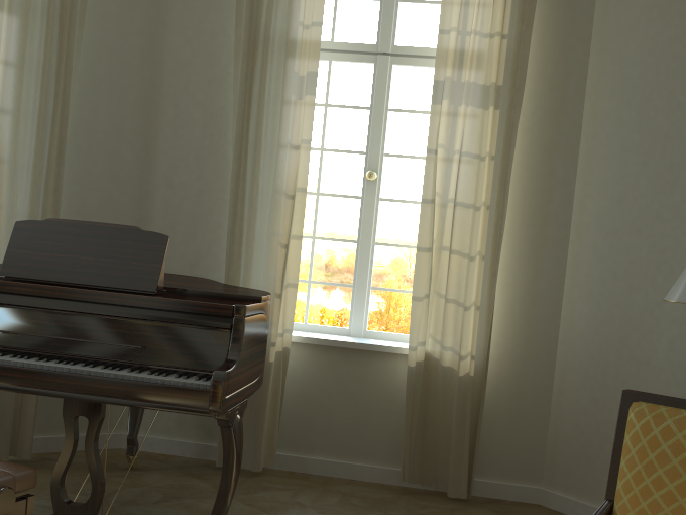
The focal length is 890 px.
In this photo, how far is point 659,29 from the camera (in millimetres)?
5015

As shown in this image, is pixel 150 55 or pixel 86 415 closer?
pixel 86 415

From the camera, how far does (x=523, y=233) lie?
5422 mm

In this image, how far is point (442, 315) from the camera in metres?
5.36

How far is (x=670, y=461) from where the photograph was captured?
2495 mm

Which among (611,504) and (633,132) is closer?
(611,504)

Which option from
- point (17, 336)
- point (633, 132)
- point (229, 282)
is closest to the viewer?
point (17, 336)

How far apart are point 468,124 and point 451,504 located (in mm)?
2227

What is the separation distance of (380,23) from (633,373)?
2.69m

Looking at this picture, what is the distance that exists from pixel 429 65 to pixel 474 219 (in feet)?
3.84

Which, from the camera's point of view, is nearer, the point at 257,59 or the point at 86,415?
the point at 86,415

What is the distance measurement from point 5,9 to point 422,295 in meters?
2.84

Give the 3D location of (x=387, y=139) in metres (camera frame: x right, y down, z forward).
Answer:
(0.29, -0.76, 5.86)

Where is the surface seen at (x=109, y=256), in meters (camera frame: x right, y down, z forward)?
(-1.01, 0.00, 3.85)

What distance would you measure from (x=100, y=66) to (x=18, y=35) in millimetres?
581

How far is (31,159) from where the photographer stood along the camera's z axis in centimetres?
517

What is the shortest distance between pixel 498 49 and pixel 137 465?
3.24 meters

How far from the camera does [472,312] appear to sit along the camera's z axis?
529 cm

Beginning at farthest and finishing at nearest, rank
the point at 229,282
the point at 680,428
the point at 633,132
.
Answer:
the point at 229,282 → the point at 633,132 → the point at 680,428

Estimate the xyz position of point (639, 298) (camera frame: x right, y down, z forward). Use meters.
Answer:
(1.64, 0.23, 4.97)

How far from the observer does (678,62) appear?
16.1ft

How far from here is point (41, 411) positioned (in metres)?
5.44

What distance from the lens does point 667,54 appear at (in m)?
4.96
